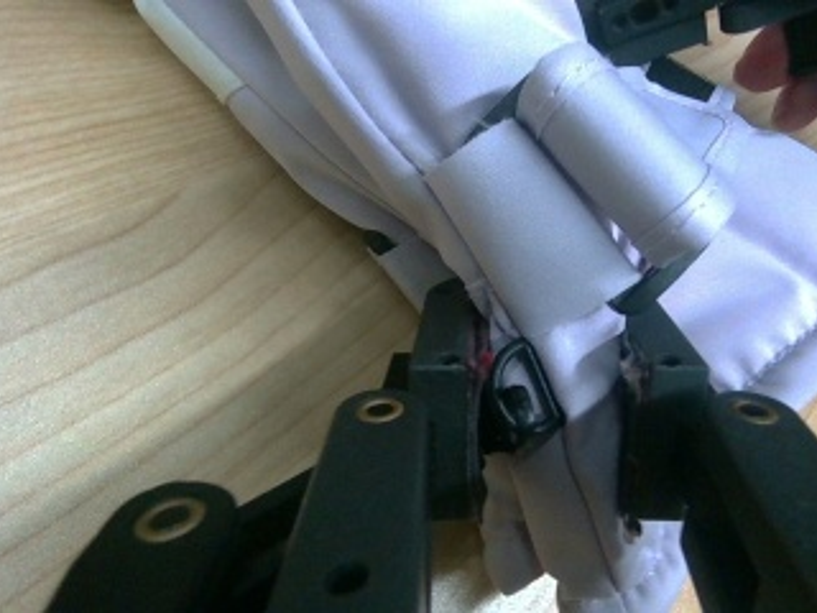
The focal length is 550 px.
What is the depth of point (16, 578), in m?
0.079
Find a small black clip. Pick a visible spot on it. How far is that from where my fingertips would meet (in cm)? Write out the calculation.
Where the fingertips would meet: pixel (533, 338), depth ≈ 11.2 cm
Small black clip: pixel (522, 415), depth ≈ 8.2 cm
Ahead = object depth - fingertip depth = 8.2 - 11.2 = -3.0 cm
Right of the fingertips ≈ -0.4 cm
Down from the fingertips ≈ 1.0 cm
Total distance = √(ahead² + right² + down²) = √((-3.0)² + (-0.4)² + 1.0²) = 3.2 cm
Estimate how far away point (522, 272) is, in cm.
7.9
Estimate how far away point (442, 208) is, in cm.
8.3
